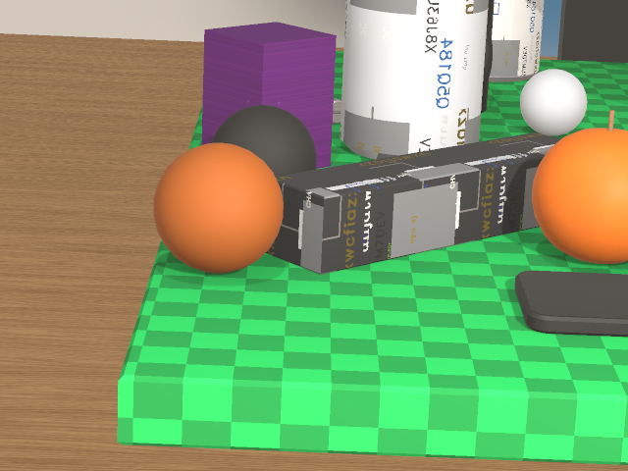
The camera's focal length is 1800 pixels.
Relative to the camera, the ball located at 553,102 sits at a depth of 113.5 cm.
The box located at 408,203 lies at a distance from the ball located at 553,102 of about 28.3 cm.
As far as I can tell, the box located at 408,203 is 88.1 cm from the camera.
In camera coordinates, the block located at 271,77 has a depth of 101.0 cm.
The surface at 207,130 is at a depth of 105.0 cm.
The surface at 424,331 lies at roughly 78.3 cm from the camera.
The surface at 219,31 is farther from the camera than the surface at 510,270 by 15.8 cm.
